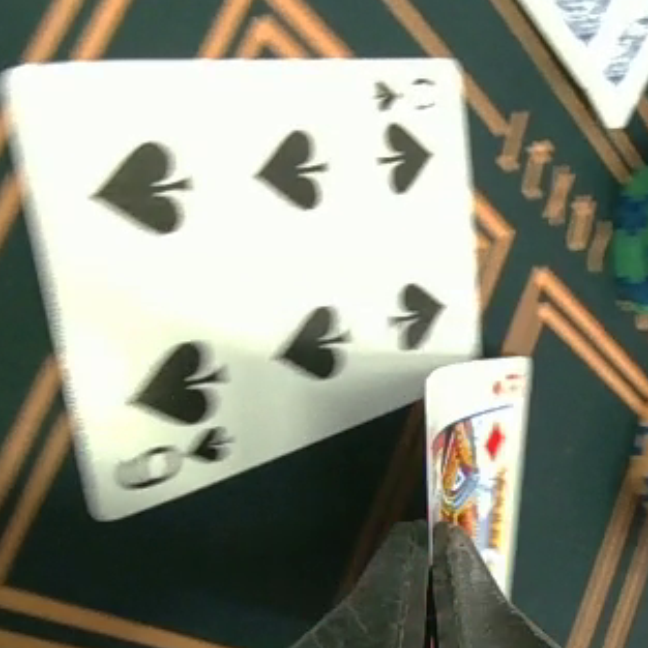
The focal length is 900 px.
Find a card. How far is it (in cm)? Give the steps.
Pixel: (249, 185)
Opposite edges: (226, 60), (303, 445)
Apparent span = sqrt((303 - 226)**2 + (445 - 60)**2) = 393 px
Physical span ~ 6.4 cm
Distance from the camera = focal length * physical span / apparent span = 900 * 6.4 / 393 = 14.7 cm
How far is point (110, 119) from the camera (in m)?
0.123
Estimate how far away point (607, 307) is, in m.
0.230
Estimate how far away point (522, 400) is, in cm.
20.5
